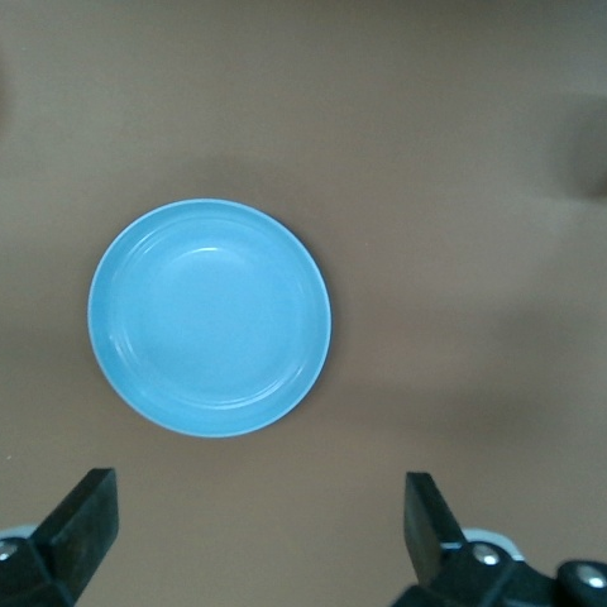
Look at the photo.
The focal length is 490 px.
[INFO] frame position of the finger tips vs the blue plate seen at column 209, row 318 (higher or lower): lower
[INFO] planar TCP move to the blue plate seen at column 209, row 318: 6.2 cm to the left and 1.9 cm up
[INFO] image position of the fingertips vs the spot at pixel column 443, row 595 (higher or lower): higher
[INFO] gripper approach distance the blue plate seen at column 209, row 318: 25.8 cm
